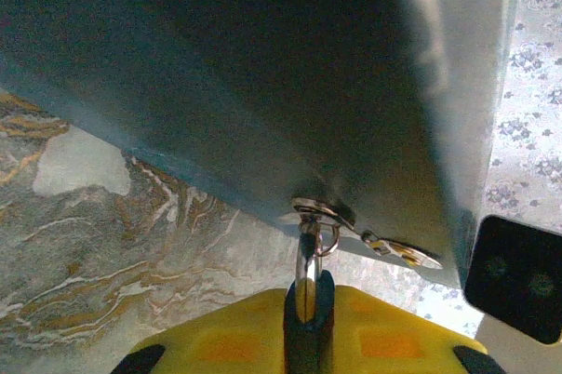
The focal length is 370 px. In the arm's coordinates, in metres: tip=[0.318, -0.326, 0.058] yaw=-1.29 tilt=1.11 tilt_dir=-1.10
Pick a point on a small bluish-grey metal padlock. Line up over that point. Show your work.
Small bluish-grey metal padlock: at (308, 264)
Spot straight below the gripper: (186, 269)
Error right in the image ~ -0.005 m, after correcting for the viewing angle (in raw pixels, the point is right of the landing spot)
Error up in the image ~ 0.016 m
Image right, in the arm's axes = (cos(yaw), sin(yaw)) = (cos(-1.29), sin(-1.29)) = (0.277, -0.961)
Image up, in the arm's axes = (-sin(yaw), cos(yaw)) = (0.961, 0.277)
Move = error right * image right + error up * image up = -0.005 * (0.277, -0.961) + 0.016 * (0.961, 0.277) = (0.014, 0.009) m
Target = tip + move = (0.318, -0.326) + (0.014, 0.009) = (0.332, -0.317) m
Distance to move = sqrt(0.014**2 + 0.009**2) = 0.017 m
Lined up before the move (within 0.02 m)? 0.017 < 0.02, so yes
